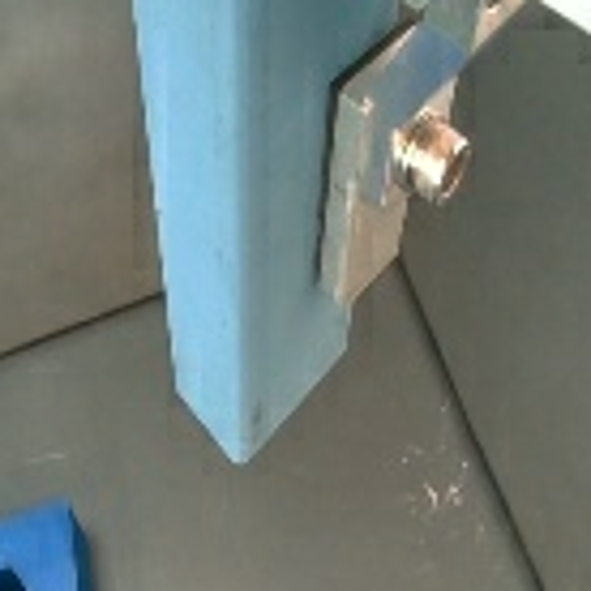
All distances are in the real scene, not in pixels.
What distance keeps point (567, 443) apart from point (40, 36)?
1.284ft

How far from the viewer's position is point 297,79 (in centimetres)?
11.0

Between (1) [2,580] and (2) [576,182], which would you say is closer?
(1) [2,580]

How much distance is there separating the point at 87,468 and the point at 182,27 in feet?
1.250

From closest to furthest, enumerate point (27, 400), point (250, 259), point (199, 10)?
point (199, 10)
point (250, 259)
point (27, 400)

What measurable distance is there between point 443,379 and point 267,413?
35.0 cm

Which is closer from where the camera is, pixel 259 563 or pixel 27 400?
pixel 259 563

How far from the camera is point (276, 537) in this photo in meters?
0.433

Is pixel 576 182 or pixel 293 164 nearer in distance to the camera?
pixel 293 164

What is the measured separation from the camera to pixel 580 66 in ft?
1.470

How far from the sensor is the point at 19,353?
1.568ft

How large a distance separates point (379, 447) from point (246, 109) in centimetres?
37.8

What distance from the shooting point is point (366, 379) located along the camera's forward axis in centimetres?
48.5

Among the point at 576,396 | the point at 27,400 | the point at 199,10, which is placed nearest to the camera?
the point at 199,10

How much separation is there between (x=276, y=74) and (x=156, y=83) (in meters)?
0.024

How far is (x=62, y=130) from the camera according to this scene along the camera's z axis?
45.5cm

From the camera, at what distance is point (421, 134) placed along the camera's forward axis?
12.0cm

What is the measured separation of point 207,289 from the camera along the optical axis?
136mm

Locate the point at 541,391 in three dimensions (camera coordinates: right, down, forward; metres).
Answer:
(0.157, 0.047, 0.436)

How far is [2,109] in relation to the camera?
44.1cm

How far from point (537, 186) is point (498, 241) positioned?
0.036 meters

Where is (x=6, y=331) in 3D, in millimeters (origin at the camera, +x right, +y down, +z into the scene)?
(-207, 20, 468)

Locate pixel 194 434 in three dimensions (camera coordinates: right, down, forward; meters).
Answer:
(-0.070, 0.073, 0.459)
